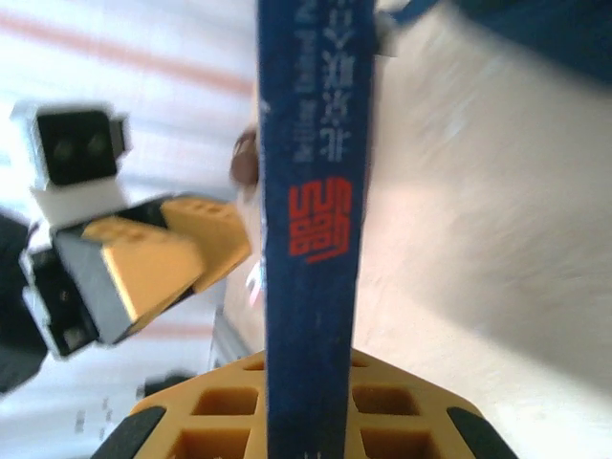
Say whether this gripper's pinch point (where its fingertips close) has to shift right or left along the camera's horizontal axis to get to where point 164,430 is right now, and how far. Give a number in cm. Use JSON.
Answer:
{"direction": "left", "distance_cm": 2.3}

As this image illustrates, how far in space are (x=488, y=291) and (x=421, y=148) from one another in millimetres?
118

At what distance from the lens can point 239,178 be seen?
623mm

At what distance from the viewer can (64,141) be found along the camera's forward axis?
0.178 m

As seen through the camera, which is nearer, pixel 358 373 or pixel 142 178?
pixel 358 373

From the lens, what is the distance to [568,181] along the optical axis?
18.1 cm

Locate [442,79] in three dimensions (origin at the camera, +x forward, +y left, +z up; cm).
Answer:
(26.7, -9.6, 10.7)

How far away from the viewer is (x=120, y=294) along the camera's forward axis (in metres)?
0.144

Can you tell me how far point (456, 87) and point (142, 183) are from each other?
0.592 meters

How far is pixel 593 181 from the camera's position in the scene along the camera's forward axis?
0.560 ft

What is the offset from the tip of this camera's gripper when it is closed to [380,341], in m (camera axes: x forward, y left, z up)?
(0.199, -0.056, -0.053)

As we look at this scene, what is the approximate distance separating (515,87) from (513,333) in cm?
13.8

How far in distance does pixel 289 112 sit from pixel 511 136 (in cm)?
20.9

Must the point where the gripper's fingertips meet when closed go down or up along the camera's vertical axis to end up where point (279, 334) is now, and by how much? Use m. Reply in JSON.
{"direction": "up", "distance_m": 0.021}

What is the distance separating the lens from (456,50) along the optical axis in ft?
0.842

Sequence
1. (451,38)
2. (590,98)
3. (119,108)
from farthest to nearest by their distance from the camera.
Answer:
1. (119,108)
2. (451,38)
3. (590,98)

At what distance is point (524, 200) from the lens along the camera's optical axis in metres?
0.199

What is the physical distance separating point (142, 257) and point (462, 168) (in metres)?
0.196

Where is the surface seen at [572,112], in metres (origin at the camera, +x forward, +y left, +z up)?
(0.182, -0.130, 0.057)

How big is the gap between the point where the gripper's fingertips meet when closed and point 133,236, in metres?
0.102

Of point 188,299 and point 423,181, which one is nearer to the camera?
point 423,181

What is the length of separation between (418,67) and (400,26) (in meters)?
0.052

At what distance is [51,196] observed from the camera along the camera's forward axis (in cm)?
18.0

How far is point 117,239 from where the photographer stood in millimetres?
153

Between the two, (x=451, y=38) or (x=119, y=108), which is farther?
(x=119, y=108)

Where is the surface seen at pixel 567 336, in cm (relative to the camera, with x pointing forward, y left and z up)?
(17.3, -12.1, -5.0)

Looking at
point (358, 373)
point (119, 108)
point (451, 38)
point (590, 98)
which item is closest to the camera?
point (358, 373)
